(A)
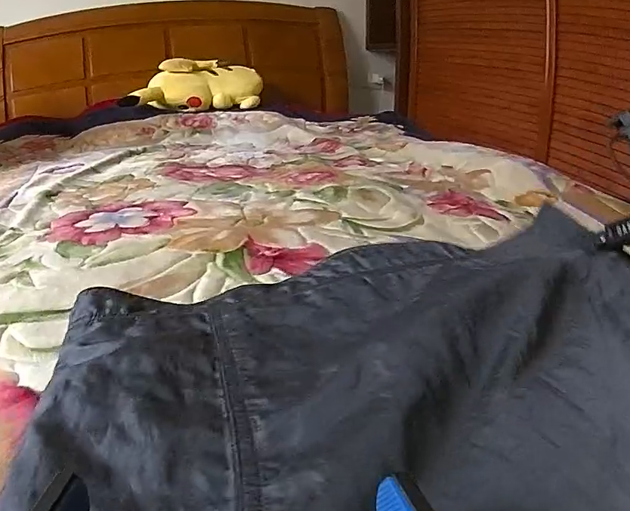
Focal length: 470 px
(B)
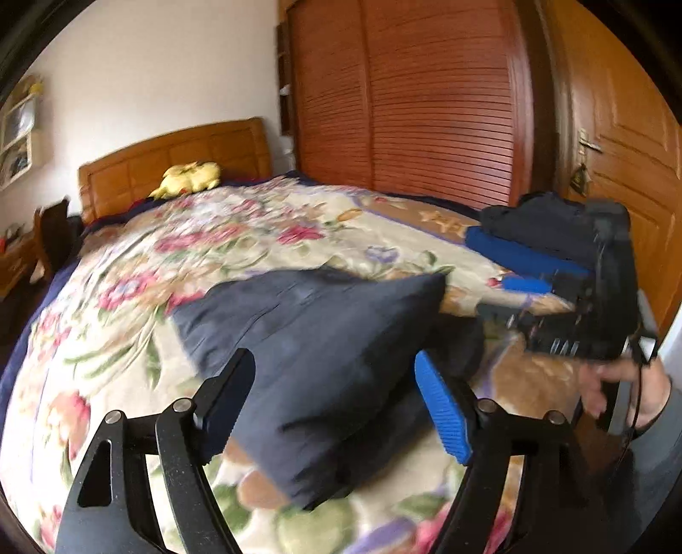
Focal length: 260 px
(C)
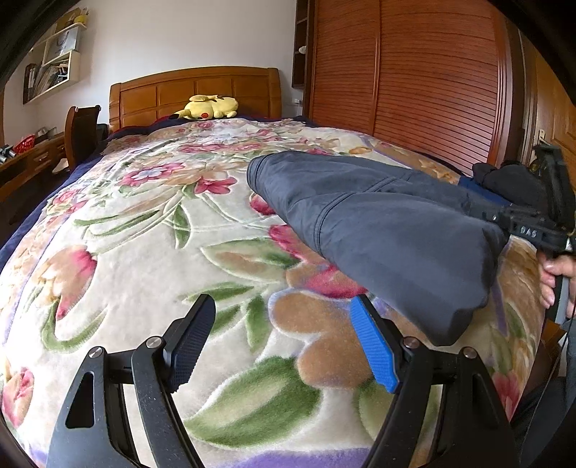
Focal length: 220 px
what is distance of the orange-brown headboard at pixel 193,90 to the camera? around 1.28 meters
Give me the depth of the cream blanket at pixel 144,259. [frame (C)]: around 0.24 meters
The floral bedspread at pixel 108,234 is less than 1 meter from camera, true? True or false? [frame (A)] true
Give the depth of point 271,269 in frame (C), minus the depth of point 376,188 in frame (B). -0.88 meters
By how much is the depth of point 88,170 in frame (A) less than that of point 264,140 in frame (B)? 0.79 meters
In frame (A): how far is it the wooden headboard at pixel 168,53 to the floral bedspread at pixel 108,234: around 1.31 meters
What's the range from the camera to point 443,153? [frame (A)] around 1.03 meters
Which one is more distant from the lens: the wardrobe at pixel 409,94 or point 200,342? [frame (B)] the wardrobe at pixel 409,94
